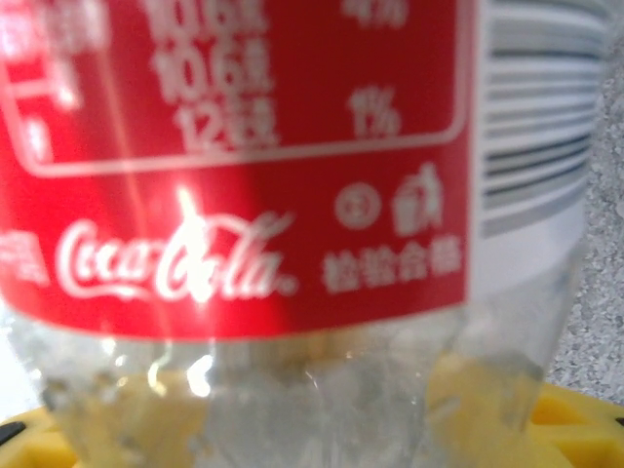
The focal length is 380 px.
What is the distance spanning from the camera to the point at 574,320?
9.5 centimetres

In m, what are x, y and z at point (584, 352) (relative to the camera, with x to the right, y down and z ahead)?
(0.071, 0.031, 0.098)

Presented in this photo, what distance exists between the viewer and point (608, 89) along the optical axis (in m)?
0.08

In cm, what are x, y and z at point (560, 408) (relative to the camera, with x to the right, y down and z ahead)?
(4.3, 3.0, 6.6)

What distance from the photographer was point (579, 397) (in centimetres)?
6.7

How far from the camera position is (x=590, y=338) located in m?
0.10

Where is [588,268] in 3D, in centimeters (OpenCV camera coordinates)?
(6.7, 0.8, 9.2)

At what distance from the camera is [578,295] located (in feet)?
0.31

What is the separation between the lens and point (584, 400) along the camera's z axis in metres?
0.07

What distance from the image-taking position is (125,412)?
0.07 m

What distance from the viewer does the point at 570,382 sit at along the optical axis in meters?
0.10

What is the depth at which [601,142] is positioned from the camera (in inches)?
3.27
